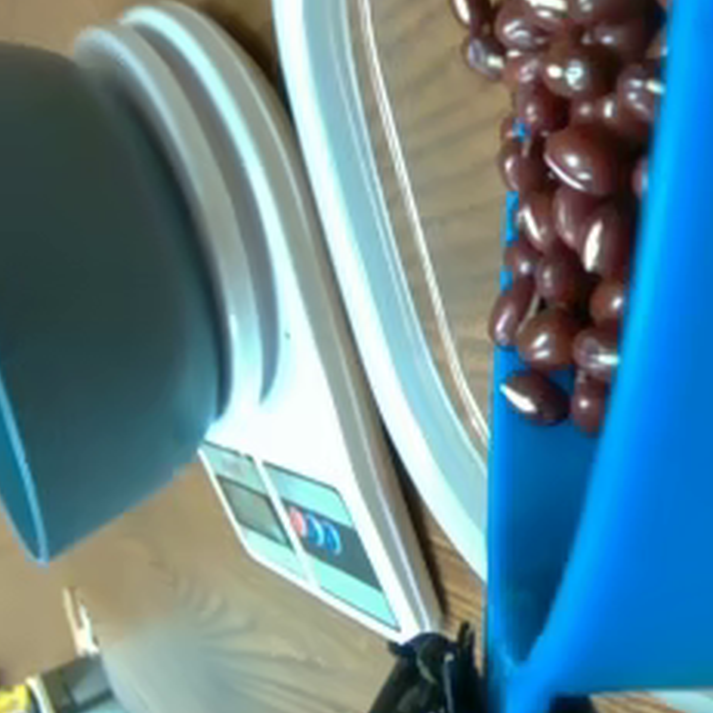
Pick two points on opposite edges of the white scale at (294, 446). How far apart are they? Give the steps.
True size ≈ 21.5 cm
Edges: (155, 5), (347, 614)
Size in pixels = sqrt((347 - 155)^2 + (614 - 5)^2) = 639 px
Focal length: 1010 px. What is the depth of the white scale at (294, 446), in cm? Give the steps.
Depth = focal length * true size / size in pixels = 1010 * 21.5 / 639 = 34.0 cm
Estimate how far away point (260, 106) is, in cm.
28.9
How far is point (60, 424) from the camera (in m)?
0.26
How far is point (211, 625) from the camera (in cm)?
60.7
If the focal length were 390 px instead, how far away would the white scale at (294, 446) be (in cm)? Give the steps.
Depth = focal length * true size / size in pixels = 390 * 21.5 / 639 = 13.1 cm
